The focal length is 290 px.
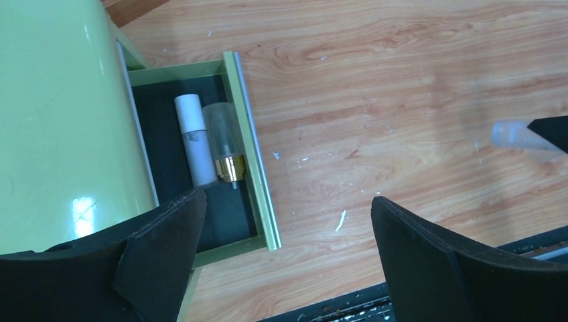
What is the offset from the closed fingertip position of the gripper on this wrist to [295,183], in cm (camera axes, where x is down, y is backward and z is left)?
(0.9, -27.0, -0.9)

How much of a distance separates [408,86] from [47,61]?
43.7cm

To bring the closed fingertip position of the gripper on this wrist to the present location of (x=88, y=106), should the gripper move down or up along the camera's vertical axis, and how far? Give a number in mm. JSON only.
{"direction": "up", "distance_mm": 60}

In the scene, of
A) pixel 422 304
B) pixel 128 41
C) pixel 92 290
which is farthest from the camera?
pixel 128 41

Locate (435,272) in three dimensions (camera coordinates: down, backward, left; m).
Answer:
(0.032, -0.084, -0.043)

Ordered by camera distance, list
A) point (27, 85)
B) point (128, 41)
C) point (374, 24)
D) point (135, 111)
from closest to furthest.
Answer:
1. point (27, 85)
2. point (135, 111)
3. point (128, 41)
4. point (374, 24)

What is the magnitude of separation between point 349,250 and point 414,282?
0.352m

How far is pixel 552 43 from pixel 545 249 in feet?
1.175

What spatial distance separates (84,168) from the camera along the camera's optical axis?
8.05 inches

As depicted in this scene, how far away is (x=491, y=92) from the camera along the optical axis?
47.7 cm

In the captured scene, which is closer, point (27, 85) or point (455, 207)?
point (27, 85)

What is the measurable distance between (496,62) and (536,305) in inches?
22.01

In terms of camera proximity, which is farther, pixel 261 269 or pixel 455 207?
pixel 455 207

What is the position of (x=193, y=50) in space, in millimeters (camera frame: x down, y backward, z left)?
(-155, -394, 130)

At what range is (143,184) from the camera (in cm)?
22.5

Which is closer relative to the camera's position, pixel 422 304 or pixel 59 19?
pixel 422 304

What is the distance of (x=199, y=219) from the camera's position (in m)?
0.141

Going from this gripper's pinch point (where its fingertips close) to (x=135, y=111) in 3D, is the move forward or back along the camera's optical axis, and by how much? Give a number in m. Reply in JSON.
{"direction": "forward", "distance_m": 0.098}

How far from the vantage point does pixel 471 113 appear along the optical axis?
1.544ft

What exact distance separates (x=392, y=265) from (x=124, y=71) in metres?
0.249

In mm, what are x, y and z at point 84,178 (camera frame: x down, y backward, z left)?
(10, -204, 146)

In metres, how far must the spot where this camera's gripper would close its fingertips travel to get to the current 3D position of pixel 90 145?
0.157

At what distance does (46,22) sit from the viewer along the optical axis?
0.199m

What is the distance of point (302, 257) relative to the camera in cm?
42.1

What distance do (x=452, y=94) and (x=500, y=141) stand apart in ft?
0.363

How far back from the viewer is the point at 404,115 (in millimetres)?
450

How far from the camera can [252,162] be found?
1.121 ft
